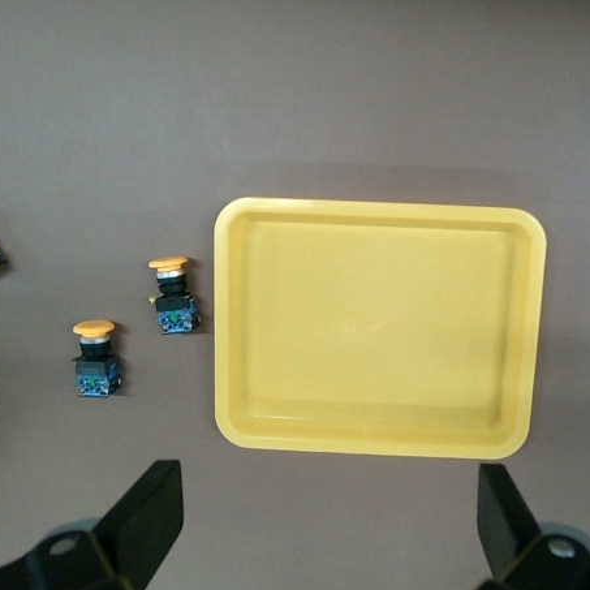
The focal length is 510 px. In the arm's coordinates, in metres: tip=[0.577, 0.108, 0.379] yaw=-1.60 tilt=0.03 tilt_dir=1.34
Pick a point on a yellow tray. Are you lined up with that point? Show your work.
Yellow tray: pixel (379, 323)
Spot straight below the gripper: (366, 309)
Gap right in the picture ≈ 0.013 m
Gap up in the picture ≈ -0.016 m
Picture right, in the arm's axes = (cos(yaw), sin(yaw)) = (cos(-1.60), sin(-1.60)) = (-0.029, -1.000)
Picture up, in the arm's axes = (-sin(yaw), cos(yaw)) = (1.000, -0.029)
Move = gap right × picture right + gap up × picture up = 0.013 × (-0.029, -1.000) + (-0.016) × (1.000, -0.029) = (-0.016, -0.013) m
New position = tip + move = (0.577, 0.108) + (-0.016, -0.013) = (0.561, 0.095) m
Length of the move = √((-0.016)² + (-0.013)²) = 0.021 m
Lined up (within 0.02 m)? 0.021 ≥ 0.02, so no
